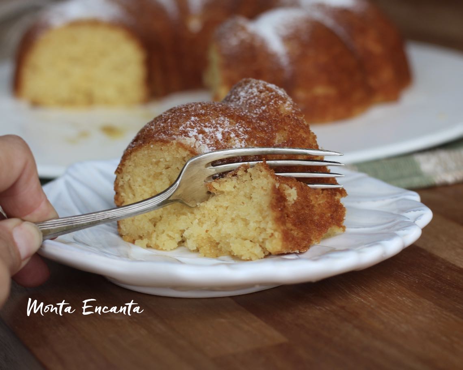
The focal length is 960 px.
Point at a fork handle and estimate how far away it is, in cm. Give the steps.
Pixel: (105, 215)
Edge pixels: (42, 232), (178, 200)
Size in pixels = sqrt((178 - 42)**2 + (232 - 200)**2) = 140 px
Real size ~ 5.8 cm
Depth = focal length * real size / size in pixels = 960 * 5.8 / 140 = 39.8 cm
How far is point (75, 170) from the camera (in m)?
0.499
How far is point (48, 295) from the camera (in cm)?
40.8
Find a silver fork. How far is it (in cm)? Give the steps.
Pixel: (194, 187)
Edge pixels: (41, 228), (340, 154)
Size in pixels = sqrt((340 - 41)**2 + (228 - 154)**2) = 308 px
Real size ~ 13.2 cm
Depth = focal length * real size / size in pixels = 960 * 13.2 / 308 = 41.1 cm
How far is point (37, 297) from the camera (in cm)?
40.8
